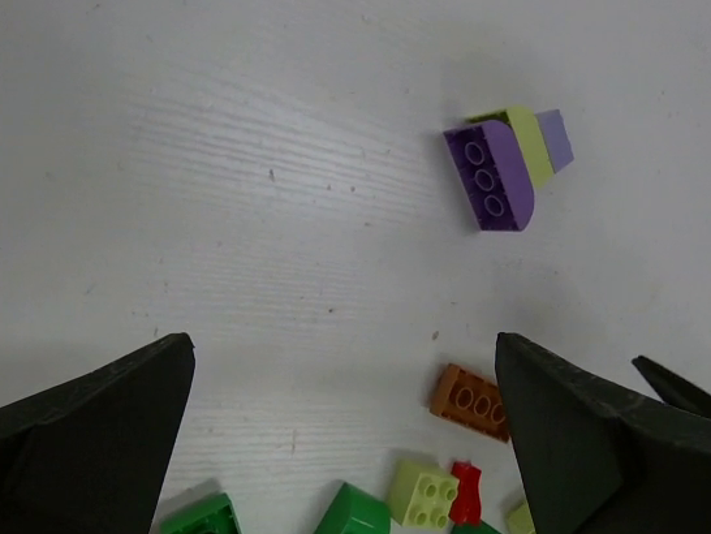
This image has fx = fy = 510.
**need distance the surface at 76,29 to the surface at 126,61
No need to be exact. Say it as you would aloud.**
twenty millimetres

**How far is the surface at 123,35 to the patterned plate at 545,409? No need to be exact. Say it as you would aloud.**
not in the image

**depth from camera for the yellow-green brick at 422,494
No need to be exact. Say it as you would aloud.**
two hundred seventy-two millimetres

